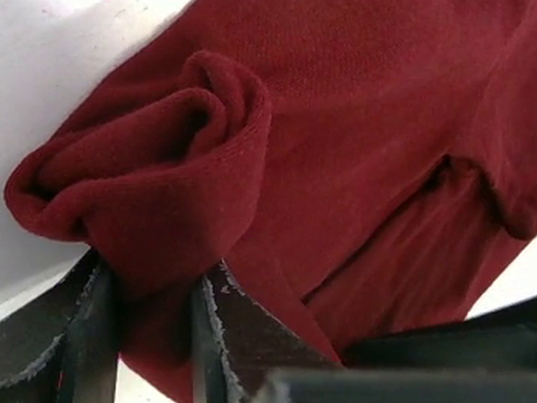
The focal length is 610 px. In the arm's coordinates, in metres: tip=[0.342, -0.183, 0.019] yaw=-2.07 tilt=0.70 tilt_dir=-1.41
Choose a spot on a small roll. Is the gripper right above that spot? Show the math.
Small roll: at (153, 169)
Spot straight below the gripper: (157, 251)
Gap right in the picture ≈ -0.004 m
Gap up in the picture ≈ 0.026 m
Picture right, in the arm's axes = (cos(yaw), sin(yaw)) = (cos(-2.07), sin(-2.07)) = (-0.479, -0.878)
Picture up, in the arm's axes = (-sin(yaw), cos(yaw)) = (0.878, -0.479)
Move = gap right × picture right + gap up × picture up = -0.004 × (-0.479, -0.878) + 0.026 × (0.878, -0.479) = (0.025, -0.009) m
New position = tip + move = (0.342, -0.183) + (0.025, -0.009) = (0.367, -0.192) m
Length of the move = √(0.025² + (-0.009)²) = 0.027 m
Lined up (within 0.02 m)? 0.027 ≥ 0.02, so no
